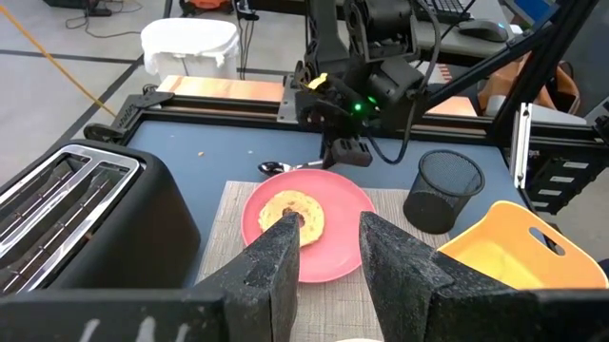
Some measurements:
- From where this photo was taken, how far away is pixel column 584, row 259?
[1] 112 centimetres [2] 36 centimetres [3] 64 centimetres
- 2
- From where this photo was taken, how far away is pixel column 224, row 180?
[1] 54 centimetres [2] 12 centimetres [3] 5 centimetres [4] 25 centimetres
- 1
- From where this photo was taken, how far away is pixel column 443, row 90?
[1] 90 centimetres [2] 38 centimetres [3] 25 centimetres [4] 58 centimetres
- 4
- From where this photo was taken, how far away is pixel column 185, row 150?
[1] 127 centimetres [2] 59 centimetres
- 2
- From where this photo was taken, how far away is pixel column 286, row 316?
[1] 16 centimetres [2] 33 centimetres [3] 66 centimetres [4] 8 centimetres
- 4
- From where this photo was taken, how far away is pixel column 121, row 191?
[1] 13 centimetres [2] 29 centimetres [3] 3 centimetres [4] 6 centimetres
- 2
